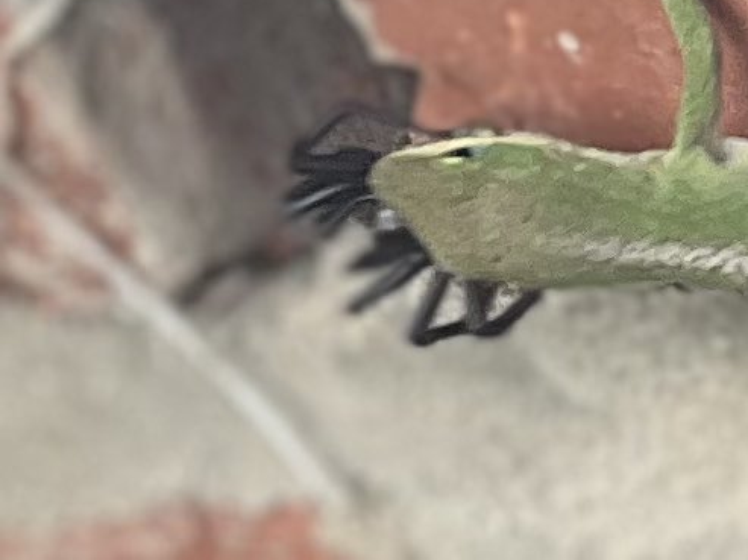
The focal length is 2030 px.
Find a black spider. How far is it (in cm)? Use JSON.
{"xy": [389, 232], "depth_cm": 18.3}
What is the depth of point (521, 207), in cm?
16.2
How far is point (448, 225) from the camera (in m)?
0.163
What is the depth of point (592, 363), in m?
0.233
